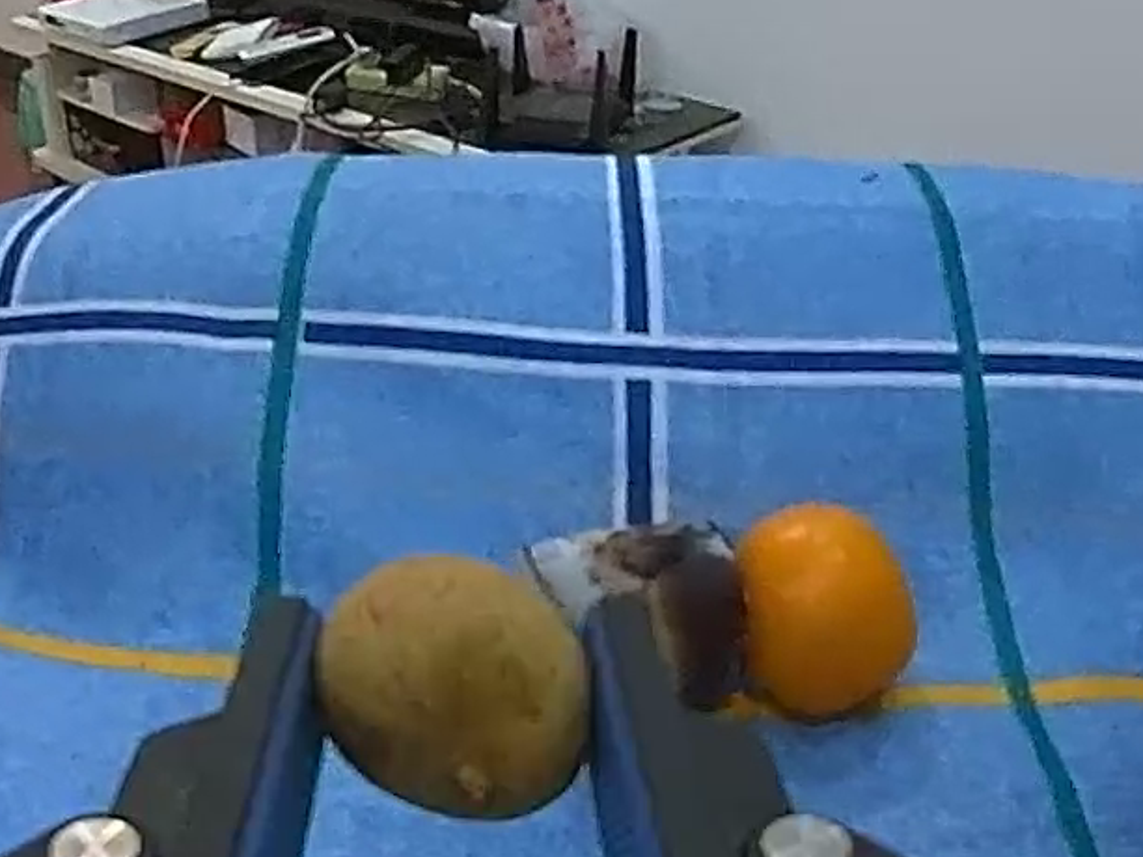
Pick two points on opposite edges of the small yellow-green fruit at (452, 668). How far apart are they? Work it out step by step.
True span ≈ 2.6 cm
Endpoints: (452, 556), (452, 815)
Span in the image = 815 − 556 = 259 px
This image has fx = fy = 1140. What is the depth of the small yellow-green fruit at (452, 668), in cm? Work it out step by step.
Depth = focal length × true span ÷ span in the image = 1140 × 2.6 ÷ 259 = 11.4 cm
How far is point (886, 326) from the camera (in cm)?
25.0
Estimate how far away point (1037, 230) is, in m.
0.26
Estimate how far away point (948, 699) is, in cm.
20.4
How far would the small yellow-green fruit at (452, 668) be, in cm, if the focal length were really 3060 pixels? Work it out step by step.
Depth = focal length × true span ÷ span in the image = 3060 × 2.6 ÷ 259 = 30.7 cm
